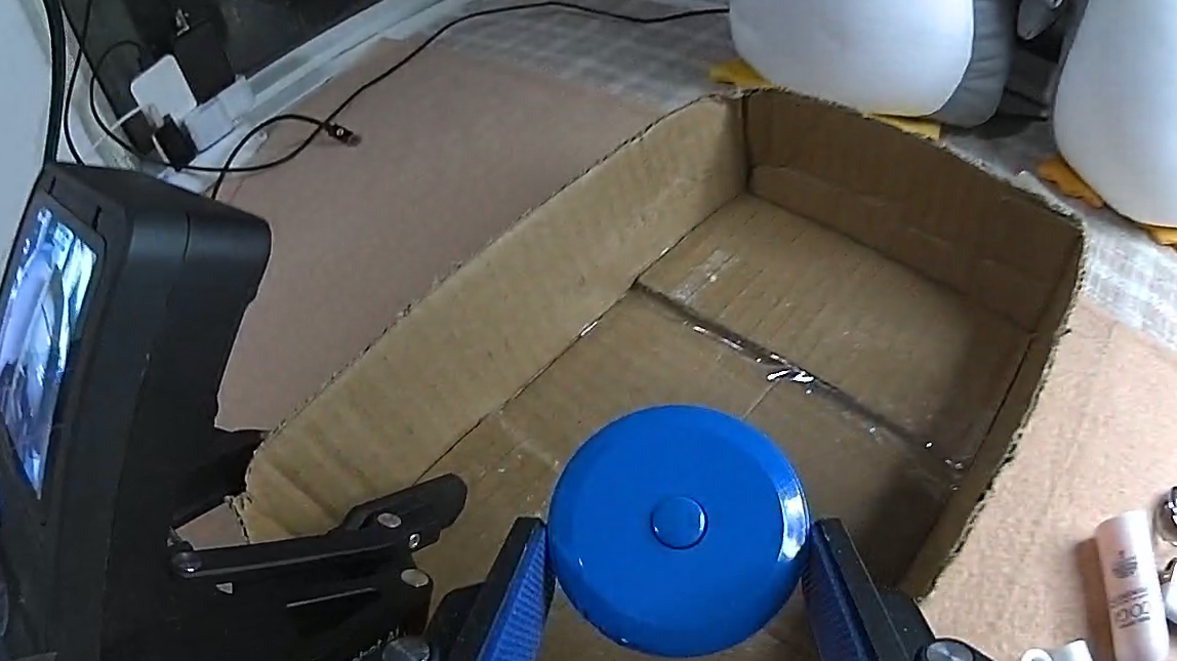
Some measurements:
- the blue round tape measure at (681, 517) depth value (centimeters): 11.0
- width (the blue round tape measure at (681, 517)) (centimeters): 4.6
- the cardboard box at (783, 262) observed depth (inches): 10.6
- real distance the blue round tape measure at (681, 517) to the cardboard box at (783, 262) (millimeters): 180
